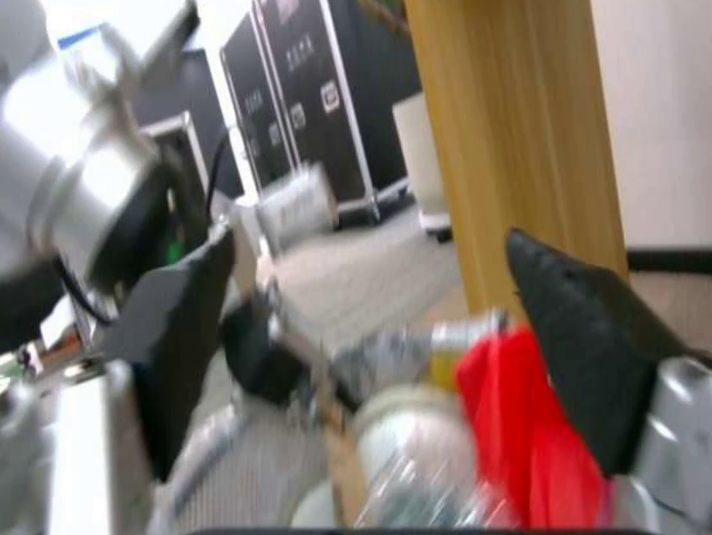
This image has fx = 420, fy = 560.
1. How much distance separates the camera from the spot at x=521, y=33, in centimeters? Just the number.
61.7
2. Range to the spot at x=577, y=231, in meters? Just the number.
0.699
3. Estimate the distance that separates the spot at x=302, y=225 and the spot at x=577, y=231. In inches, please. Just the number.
23.5
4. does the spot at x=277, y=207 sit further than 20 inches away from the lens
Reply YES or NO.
NO.
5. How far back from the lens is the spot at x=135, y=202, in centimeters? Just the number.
20.0
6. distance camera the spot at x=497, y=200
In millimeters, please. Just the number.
586
